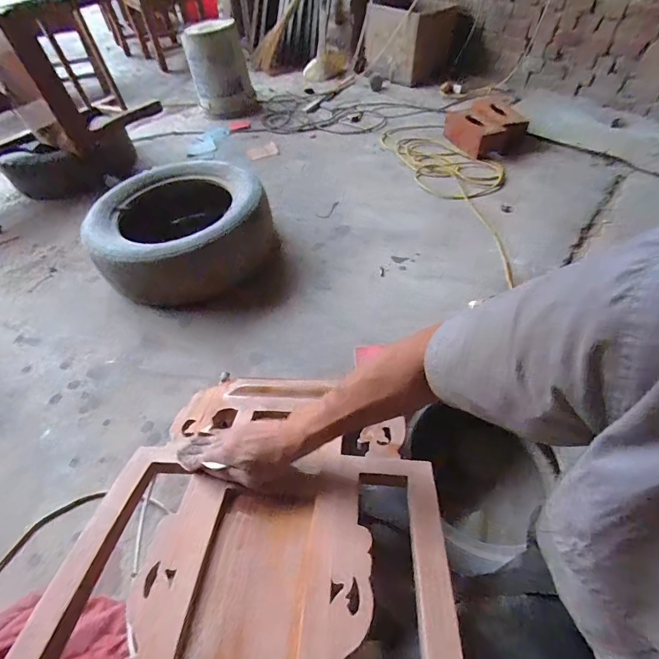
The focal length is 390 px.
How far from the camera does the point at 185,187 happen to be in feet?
4.08

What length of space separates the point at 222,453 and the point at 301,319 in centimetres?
56.2

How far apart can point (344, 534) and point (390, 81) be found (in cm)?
203.2

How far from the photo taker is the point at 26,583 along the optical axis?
64.3 centimetres

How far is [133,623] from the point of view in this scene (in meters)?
0.39

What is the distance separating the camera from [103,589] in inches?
25.83

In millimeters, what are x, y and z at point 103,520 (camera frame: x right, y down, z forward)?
(-289, 245, 494)

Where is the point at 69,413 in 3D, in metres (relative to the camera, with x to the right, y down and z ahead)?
(-0.590, 0.189, 0.872)

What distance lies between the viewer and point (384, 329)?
3.288 ft

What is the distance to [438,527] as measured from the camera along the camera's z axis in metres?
0.47

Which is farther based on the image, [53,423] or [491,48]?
[491,48]

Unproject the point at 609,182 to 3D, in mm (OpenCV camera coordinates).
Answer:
(931, -488, 1282)

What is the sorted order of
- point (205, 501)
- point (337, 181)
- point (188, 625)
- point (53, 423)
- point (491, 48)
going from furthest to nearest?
point (491, 48)
point (337, 181)
point (53, 423)
point (205, 501)
point (188, 625)

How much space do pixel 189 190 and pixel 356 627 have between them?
1.24 meters

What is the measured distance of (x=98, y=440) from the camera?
0.83 m

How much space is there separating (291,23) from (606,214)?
6.416 ft

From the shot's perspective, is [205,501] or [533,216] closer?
[205,501]

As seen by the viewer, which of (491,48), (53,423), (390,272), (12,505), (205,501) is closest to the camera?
(205,501)

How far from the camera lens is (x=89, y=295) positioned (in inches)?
43.79

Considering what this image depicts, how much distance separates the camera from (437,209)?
1.27 m

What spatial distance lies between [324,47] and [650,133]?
1.59 metres

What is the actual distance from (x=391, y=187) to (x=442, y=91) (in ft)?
2.32

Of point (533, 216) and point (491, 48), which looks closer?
point (533, 216)
